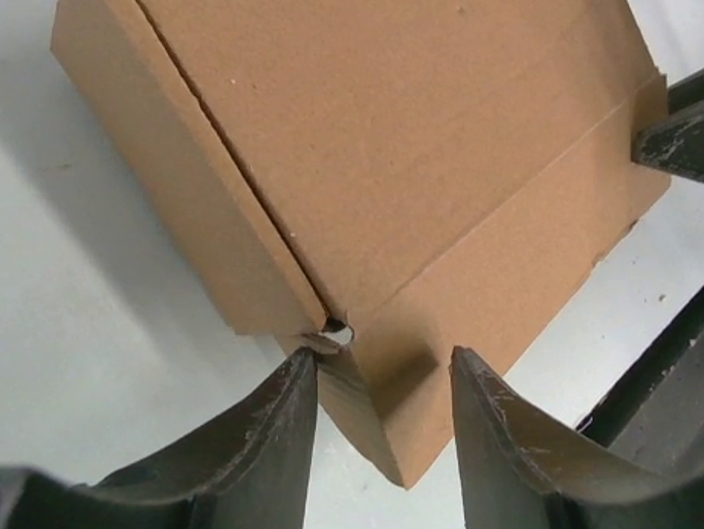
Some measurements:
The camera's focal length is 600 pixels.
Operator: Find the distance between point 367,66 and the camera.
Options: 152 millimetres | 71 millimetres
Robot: 152 millimetres
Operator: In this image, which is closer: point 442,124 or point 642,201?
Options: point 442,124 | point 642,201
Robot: point 442,124
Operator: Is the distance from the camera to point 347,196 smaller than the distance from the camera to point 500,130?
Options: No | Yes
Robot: Yes
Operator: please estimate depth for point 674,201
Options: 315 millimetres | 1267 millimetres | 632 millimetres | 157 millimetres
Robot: 315 millimetres
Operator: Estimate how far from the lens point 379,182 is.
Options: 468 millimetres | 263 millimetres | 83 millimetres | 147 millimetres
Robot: 147 millimetres
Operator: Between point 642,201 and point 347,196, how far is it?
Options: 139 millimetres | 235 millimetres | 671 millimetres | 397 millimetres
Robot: 139 millimetres
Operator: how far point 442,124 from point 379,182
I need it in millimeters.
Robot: 29 millimetres
